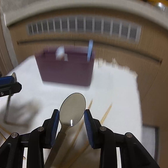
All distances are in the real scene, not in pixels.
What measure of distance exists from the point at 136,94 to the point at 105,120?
169 mm

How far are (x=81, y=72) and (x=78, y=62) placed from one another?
0.033 m

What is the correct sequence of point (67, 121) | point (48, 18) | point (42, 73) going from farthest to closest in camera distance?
1. point (48, 18)
2. point (42, 73)
3. point (67, 121)

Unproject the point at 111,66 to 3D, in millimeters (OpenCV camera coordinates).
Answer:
(130, -84, 414)

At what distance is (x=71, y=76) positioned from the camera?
0.266 metres

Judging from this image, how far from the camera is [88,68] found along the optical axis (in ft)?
0.803

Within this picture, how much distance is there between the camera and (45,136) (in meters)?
0.064

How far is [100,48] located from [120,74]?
0.141m

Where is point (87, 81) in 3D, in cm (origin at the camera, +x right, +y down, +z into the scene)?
(1.0, -0.8, 27.3)

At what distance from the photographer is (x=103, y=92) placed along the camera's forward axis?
0.967 feet

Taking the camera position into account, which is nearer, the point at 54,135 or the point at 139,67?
the point at 54,135

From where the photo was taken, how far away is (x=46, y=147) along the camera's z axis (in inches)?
2.22

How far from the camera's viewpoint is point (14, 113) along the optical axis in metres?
0.200

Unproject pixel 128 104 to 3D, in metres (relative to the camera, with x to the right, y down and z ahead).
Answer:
(0.146, 0.065, 0.260)

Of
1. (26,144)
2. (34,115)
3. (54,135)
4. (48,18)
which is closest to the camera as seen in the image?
(26,144)

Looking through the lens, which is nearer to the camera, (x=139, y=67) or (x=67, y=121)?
(x=67, y=121)

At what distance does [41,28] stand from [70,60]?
321 millimetres

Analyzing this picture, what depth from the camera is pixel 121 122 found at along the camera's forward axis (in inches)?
8.45

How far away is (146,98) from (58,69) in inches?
20.38

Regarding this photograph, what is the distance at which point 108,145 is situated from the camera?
0.181ft

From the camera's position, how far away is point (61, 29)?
1.181 feet

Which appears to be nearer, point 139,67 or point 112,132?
point 112,132

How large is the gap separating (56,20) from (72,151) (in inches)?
19.17
